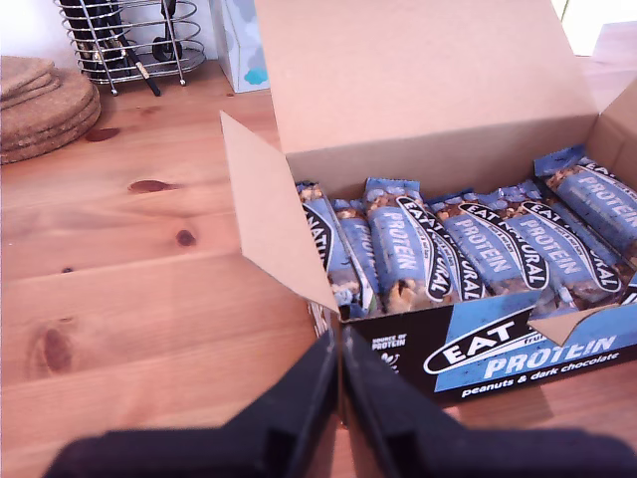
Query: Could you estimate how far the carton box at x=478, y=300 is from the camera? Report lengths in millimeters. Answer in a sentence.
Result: The z-distance from the camera to the carton box at x=478, y=300 is 192 millimeters.
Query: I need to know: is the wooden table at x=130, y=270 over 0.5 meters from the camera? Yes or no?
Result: no
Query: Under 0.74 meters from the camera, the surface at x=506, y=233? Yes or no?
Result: yes
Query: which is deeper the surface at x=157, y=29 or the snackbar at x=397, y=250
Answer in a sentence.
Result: Between the surface at x=157, y=29 and the snackbar at x=397, y=250, the object deeper in the scene is the surface at x=157, y=29.
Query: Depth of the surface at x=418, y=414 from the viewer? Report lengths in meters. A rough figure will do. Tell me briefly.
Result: The depth of the surface at x=418, y=414 is 0.08 meters.
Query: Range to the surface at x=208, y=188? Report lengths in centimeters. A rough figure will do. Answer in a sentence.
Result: In camera coordinates, the surface at x=208, y=188 has a depth of 42 centimeters.
